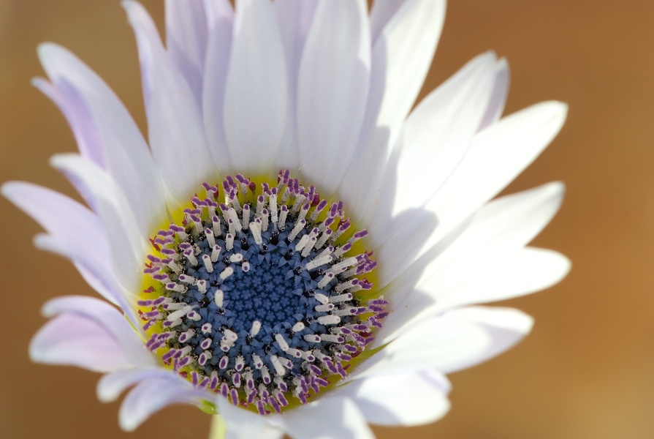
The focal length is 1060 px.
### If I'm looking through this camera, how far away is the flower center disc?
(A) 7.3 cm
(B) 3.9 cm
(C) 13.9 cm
(A)

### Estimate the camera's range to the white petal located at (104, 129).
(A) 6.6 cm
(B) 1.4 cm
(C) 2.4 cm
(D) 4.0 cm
(A)

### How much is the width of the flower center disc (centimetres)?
1.6 cm.

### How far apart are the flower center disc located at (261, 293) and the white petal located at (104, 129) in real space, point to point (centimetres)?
1.6 cm.

